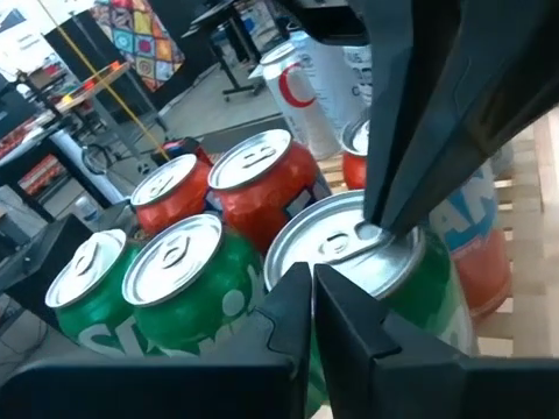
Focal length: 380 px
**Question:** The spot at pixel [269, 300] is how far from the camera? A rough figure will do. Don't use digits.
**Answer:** Eight centimetres.

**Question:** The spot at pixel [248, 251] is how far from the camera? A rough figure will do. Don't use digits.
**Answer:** Seventeen centimetres.

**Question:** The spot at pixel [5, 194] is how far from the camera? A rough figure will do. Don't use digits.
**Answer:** Two hundred eighty-nine centimetres.

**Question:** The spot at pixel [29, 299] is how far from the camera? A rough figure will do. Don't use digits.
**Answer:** One hundred ninety-two centimetres.

